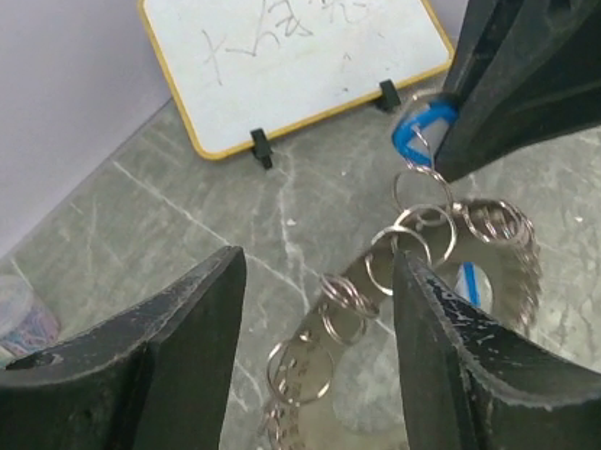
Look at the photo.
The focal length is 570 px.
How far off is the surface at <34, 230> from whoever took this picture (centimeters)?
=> 61.1 cm
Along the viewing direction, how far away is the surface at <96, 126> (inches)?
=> 26.6 in
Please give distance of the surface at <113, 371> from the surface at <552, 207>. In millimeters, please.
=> 467 mm
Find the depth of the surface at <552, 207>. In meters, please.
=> 0.472 m
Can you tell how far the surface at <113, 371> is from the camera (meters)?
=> 0.073 m
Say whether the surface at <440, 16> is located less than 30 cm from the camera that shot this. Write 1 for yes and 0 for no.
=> 0
